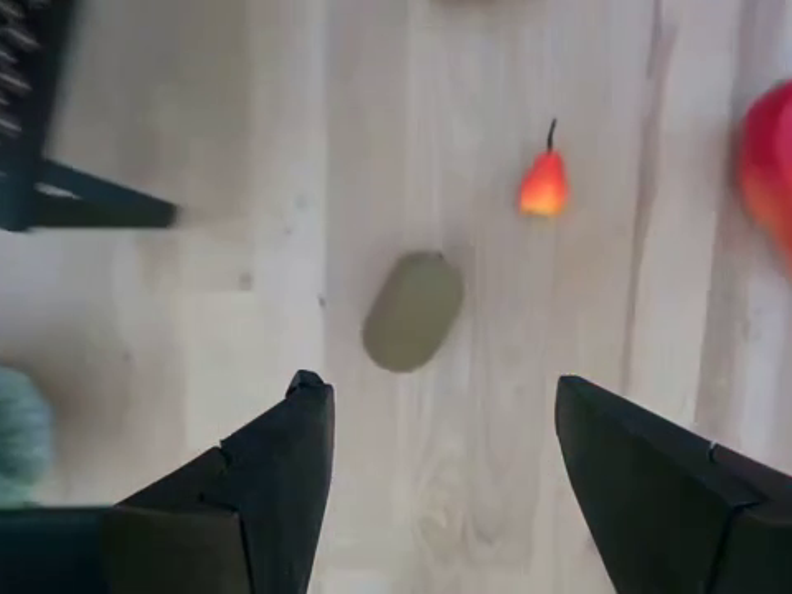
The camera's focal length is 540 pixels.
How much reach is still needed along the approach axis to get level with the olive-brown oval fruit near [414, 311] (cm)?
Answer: 17.8
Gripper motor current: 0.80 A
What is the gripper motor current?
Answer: 0.80 A
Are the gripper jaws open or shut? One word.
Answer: Open
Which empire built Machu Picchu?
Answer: The Inca Empire built Machu Picchu.
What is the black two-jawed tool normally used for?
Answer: Gripping and picking up objects
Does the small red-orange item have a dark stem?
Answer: Yes, it has a dark stem on top.
